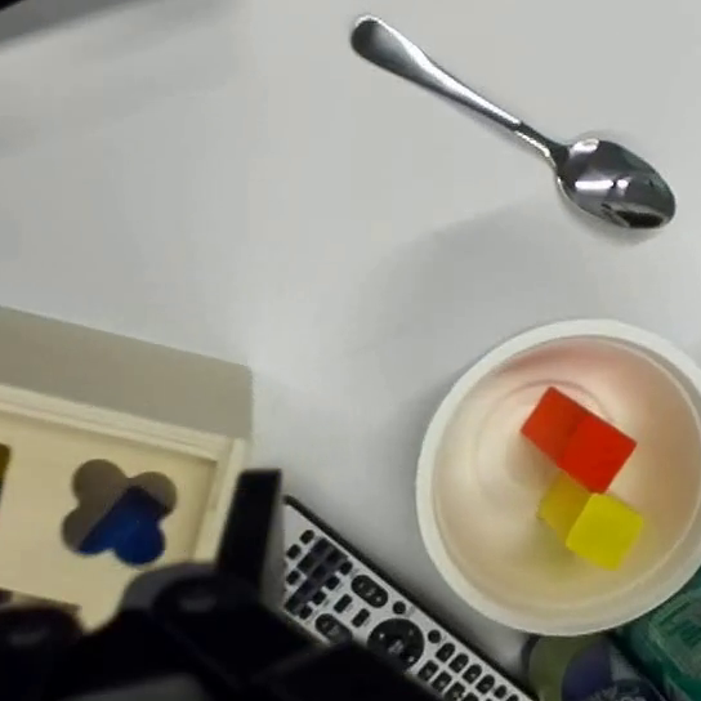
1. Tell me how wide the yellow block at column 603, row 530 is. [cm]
Probably around 2.9 centimetres.
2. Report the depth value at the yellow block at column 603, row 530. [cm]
Looks like 43.6 centimetres.
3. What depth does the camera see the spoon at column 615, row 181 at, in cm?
45.4 centimetres from the camera.
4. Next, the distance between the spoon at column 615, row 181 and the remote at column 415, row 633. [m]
Roughly 0.249 metres.
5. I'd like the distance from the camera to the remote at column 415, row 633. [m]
It's roughly 0.494 metres from the lens.
